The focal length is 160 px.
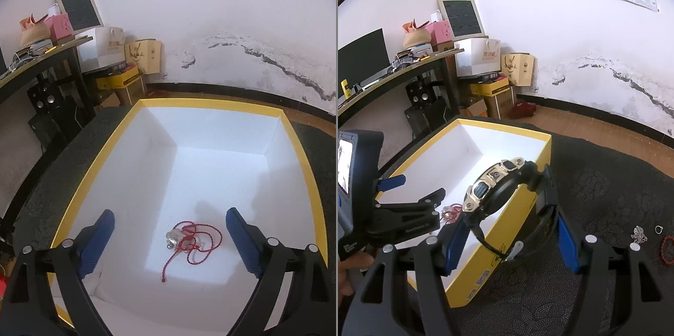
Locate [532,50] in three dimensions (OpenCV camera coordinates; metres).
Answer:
(0.244, -1.155, 1.230)

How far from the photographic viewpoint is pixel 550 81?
137.3 centimetres

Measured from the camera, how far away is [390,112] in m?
1.009

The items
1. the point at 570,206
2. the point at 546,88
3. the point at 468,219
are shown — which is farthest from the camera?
the point at 546,88

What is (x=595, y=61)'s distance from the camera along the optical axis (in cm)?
97.7

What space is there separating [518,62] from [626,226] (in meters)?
1.514

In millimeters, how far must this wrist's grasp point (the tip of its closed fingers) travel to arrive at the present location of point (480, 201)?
42

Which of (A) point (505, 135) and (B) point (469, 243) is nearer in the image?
(B) point (469, 243)

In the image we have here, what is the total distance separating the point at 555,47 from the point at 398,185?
1.561 metres

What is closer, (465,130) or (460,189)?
(460,189)

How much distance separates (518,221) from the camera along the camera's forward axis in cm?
23.9

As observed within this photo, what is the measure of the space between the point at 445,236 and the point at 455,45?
147.9cm

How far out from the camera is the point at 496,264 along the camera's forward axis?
215 millimetres

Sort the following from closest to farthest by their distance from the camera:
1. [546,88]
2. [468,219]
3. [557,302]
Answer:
[468,219]
[557,302]
[546,88]

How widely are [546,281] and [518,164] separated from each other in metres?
0.202

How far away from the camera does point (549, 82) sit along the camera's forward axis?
1385 mm

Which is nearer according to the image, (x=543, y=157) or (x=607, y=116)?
(x=543, y=157)

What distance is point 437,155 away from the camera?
13.87 inches

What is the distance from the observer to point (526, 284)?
0.639 feet

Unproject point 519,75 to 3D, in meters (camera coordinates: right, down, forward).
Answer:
(0.118, -0.883, 1.336)

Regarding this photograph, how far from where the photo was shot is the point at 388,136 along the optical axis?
1072 millimetres

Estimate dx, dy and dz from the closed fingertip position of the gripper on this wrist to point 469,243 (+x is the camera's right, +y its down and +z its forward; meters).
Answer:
(-0.072, 0.096, 0.127)

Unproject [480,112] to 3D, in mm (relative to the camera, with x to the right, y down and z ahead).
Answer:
(-215, -451, 1236)

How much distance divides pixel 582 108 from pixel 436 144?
4.807 ft

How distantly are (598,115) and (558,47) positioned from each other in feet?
2.515

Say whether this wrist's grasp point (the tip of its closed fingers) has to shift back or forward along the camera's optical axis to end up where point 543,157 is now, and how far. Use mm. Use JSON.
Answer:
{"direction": "forward", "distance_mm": 122}

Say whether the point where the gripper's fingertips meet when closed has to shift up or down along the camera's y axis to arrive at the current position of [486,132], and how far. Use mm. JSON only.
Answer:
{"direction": "up", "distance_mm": 117}
